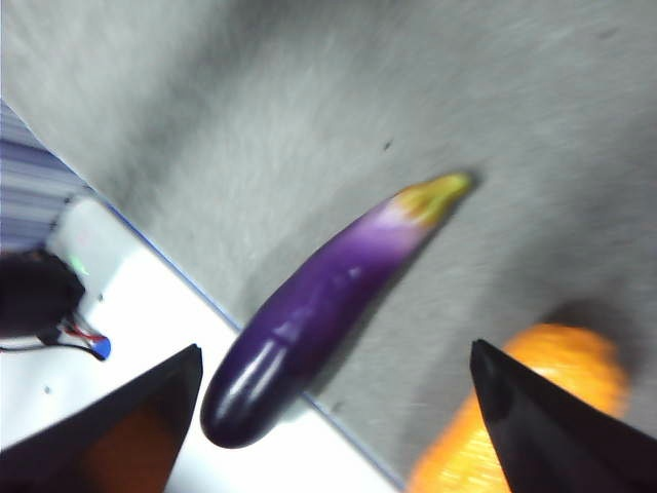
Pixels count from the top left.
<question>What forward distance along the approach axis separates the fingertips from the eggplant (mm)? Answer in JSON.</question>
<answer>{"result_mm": 108}</answer>
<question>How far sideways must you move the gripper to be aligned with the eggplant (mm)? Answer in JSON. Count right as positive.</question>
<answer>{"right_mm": -5}</answer>
